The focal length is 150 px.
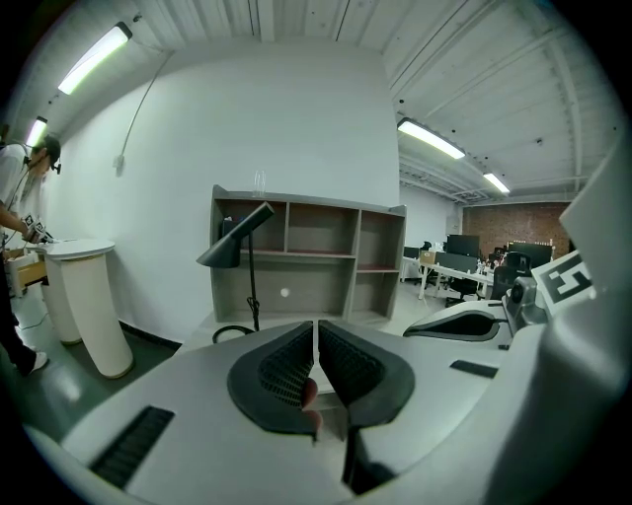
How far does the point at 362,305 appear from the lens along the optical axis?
816 mm

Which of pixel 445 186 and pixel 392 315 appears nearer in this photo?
pixel 392 315

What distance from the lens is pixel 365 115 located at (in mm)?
701

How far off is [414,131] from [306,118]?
144.3 cm

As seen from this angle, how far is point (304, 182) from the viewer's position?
0.704 m

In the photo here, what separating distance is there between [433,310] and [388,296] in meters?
2.303

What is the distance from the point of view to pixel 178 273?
659 mm

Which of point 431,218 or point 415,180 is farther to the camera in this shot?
point 431,218

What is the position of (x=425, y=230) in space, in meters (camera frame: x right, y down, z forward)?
(3.221, -0.597, 3.770)

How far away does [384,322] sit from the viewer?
0.698m

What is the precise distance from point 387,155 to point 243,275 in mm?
1051

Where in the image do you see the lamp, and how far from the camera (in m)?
(226, 251), 0.430 m

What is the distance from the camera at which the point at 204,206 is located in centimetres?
64.4

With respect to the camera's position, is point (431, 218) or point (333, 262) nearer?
point (333, 262)

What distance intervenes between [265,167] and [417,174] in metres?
3.903

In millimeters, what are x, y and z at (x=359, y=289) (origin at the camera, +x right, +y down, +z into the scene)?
(252, 218, 801)

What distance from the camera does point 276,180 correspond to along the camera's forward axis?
68.2 centimetres

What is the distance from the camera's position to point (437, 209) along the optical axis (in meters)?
3.775
